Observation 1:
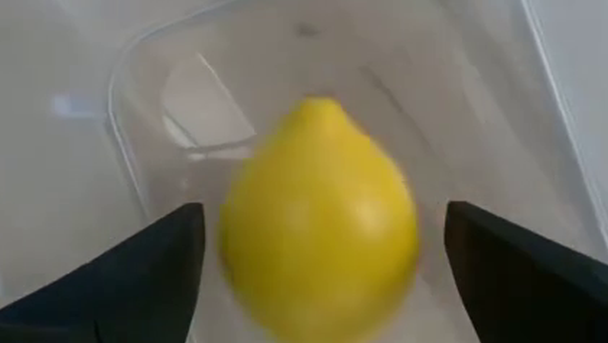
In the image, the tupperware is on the right.
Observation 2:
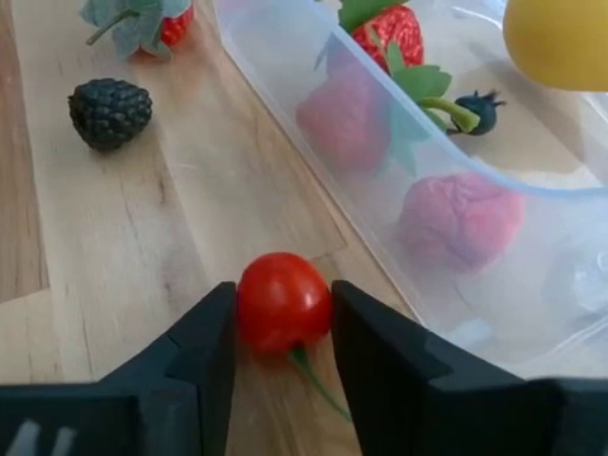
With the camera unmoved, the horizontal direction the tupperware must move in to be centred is left.
